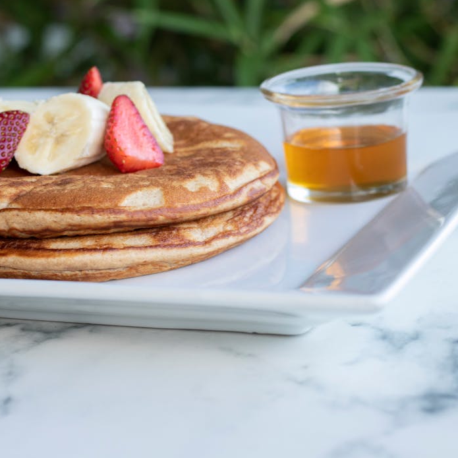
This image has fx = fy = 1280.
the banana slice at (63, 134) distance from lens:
19.4 inches
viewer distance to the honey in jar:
20.1 inches
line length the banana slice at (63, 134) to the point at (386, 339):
5.9 inches
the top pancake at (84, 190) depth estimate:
17.6 inches
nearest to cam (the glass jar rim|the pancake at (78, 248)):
The pancake
